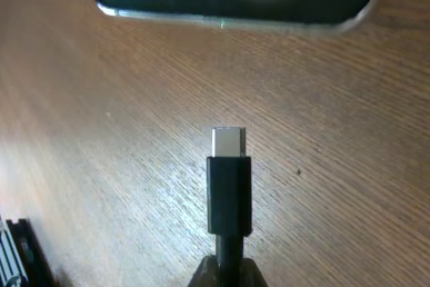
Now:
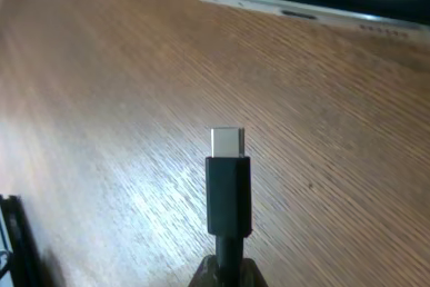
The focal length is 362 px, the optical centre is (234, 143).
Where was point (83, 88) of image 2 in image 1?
[71, 102]
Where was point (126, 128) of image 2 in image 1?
[114, 137]
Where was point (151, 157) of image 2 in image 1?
[141, 163]
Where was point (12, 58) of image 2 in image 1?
[5, 82]
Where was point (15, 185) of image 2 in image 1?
[22, 208]
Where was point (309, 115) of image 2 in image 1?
[288, 96]
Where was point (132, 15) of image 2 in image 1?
[105, 19]
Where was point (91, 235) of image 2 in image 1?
[96, 250]
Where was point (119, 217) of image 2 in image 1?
[119, 229]
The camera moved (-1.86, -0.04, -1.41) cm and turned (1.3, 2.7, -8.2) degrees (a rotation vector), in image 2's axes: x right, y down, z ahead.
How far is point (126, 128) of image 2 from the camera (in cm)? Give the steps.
In image 1: (114, 137)
Lens distortion: small
Without the rotation = (114, 137) rotated by (-1.3, -2.7, 8.2) degrees = (96, 127)
Parallax in x = 96 - 126 = -30 px
Pixels from centre = 96 - 234 = -138 px
Depth = (focal length * move right - pixels from centre * move ahead) / parallax = (362 * (-1.86) - (-138) * (-1.41)) / (-30) = (-673.32 - 194.58) / (-30) = -867.9 / (-30) = 28.9 cm
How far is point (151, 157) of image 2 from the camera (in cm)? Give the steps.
In image 1: (141, 163)
Lens distortion: small
Without the rotation = (141, 163) rotated by (-1.3, -2.7, 8.2) degrees = (120, 157)
Parallax in x = 120 - 151 = -31 px
Pixels from centre = 120 - 234 = -114 px
Depth = (focal length * move right - pixels from centre * move ahead) / parallax = (362 * (-1.86) - (-114) * (-1.41)) / (-31) = (-673.32 - 160.74) / (-31) = -834.06 / (-31) = 26.9 cm
